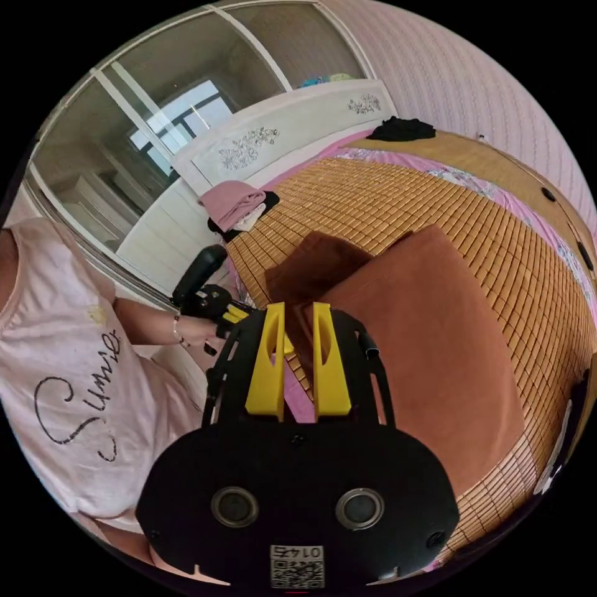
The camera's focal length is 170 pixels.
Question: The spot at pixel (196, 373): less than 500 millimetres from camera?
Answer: Yes

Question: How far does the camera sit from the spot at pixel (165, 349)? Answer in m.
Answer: 0.344

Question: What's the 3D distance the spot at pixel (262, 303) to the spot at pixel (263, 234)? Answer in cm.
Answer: 32.3

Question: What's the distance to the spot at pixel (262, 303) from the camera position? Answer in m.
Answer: 0.456

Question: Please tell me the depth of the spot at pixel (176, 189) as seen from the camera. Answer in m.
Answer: 0.841

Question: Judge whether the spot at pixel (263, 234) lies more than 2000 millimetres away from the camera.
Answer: No

